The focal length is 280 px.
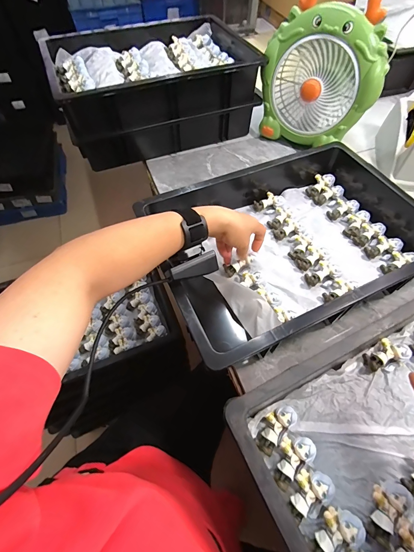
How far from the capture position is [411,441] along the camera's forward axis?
1.183ft

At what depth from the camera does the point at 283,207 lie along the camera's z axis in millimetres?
567

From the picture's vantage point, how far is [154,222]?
0.315 meters

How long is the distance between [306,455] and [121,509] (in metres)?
0.226

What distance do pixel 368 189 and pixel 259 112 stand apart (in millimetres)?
336

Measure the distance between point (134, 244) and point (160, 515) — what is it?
9.38 inches

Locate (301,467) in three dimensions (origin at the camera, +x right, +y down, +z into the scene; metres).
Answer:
(0.111, 0.225, 0.329)

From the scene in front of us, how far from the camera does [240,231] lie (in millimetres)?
392

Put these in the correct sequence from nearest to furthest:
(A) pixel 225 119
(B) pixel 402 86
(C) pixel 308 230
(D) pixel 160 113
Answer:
(C) pixel 308 230 < (D) pixel 160 113 < (A) pixel 225 119 < (B) pixel 402 86

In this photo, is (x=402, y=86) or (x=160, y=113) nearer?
(x=160, y=113)

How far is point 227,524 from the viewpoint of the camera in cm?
39.1

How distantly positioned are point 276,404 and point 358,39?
0.675m

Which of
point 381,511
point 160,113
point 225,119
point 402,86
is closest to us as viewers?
point 381,511

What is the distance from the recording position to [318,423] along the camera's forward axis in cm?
37.1

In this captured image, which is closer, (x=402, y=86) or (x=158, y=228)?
(x=158, y=228)

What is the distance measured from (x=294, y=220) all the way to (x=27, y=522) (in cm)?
53.0

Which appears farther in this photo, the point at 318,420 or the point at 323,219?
the point at 323,219

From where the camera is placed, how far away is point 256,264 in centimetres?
50.0

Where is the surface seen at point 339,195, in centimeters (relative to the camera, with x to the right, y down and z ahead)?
(27.9, -17.0, 59.0)

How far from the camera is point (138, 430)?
1.772ft

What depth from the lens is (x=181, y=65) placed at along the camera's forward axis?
0.707m

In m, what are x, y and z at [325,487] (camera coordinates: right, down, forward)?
(0.132, 0.236, 0.312)

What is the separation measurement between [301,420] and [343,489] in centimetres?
8.2
